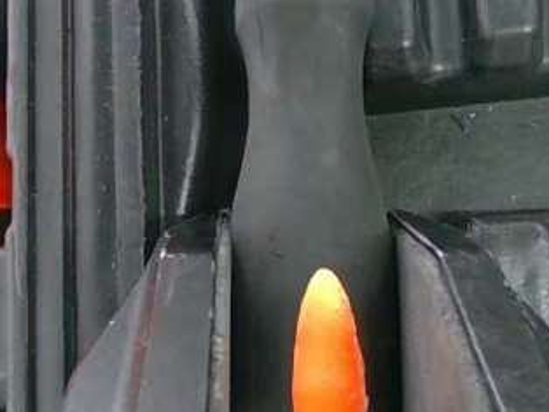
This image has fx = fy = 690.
[INFO] depth reading for pixel <140, 357> (cm): 6.4
[INFO] nearer the camera, pixel <6, 274> or pixel <301, 274>: pixel <301, 274>
[INFO] depth at pixel <39, 124> (cm): 9.7
[INFO] camera-to-pixel <158, 114> distance (cm): 9.8
